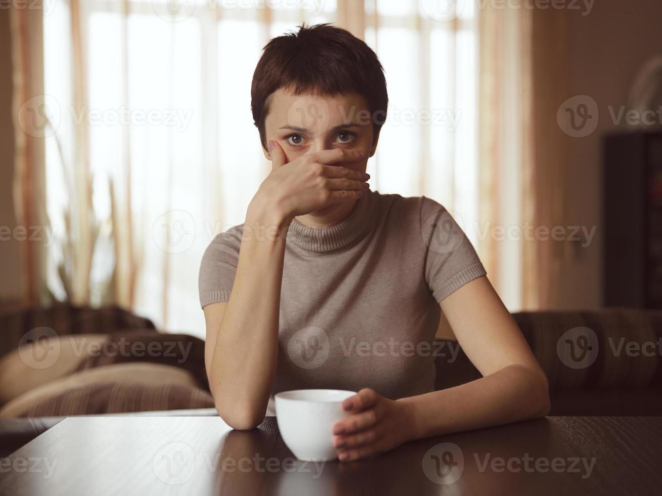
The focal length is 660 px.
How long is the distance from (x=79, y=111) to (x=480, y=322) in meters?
3.22

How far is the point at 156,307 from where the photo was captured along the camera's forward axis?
3.89m

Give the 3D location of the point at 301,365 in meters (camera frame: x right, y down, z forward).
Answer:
(-0.05, 0.21, 1.22)

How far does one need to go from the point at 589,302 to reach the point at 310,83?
3951 millimetres

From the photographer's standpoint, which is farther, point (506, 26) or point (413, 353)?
point (506, 26)

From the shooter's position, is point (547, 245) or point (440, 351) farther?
point (547, 245)

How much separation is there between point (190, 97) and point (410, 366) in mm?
3016

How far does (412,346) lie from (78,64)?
316 centimetres

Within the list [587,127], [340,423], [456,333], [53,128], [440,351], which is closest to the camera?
[340,423]

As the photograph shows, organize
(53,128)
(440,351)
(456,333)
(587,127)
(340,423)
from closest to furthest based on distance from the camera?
(340,423), (456,333), (440,351), (53,128), (587,127)

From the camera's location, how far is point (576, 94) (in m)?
4.51

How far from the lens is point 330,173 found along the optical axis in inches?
44.0

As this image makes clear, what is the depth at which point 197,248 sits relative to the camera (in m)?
3.92

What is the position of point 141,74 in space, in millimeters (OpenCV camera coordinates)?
(-1095, -1000, 3853)

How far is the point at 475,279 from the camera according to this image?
1.22 meters

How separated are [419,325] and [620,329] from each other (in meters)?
0.65

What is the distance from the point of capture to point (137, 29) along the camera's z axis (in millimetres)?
3850

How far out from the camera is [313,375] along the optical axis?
1.22 meters

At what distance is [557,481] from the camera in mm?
699

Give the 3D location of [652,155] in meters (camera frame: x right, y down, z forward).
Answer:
(2.07, -0.60, 4.24)

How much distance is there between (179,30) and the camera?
12.7ft

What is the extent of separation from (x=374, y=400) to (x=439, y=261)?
20.3 inches
